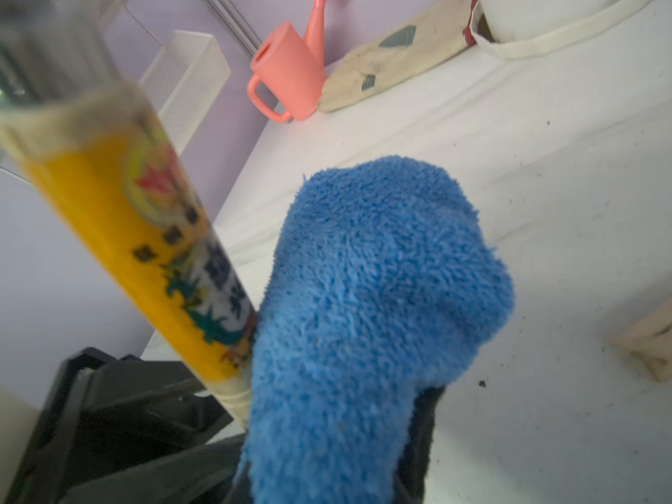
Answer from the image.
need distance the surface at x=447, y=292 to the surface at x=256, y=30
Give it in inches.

29.6 inches

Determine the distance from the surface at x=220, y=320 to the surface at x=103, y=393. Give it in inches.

3.5 inches

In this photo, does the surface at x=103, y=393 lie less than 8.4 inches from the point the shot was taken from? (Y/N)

Y

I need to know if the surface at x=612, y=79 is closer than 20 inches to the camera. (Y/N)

Y

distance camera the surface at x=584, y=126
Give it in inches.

9.0 inches

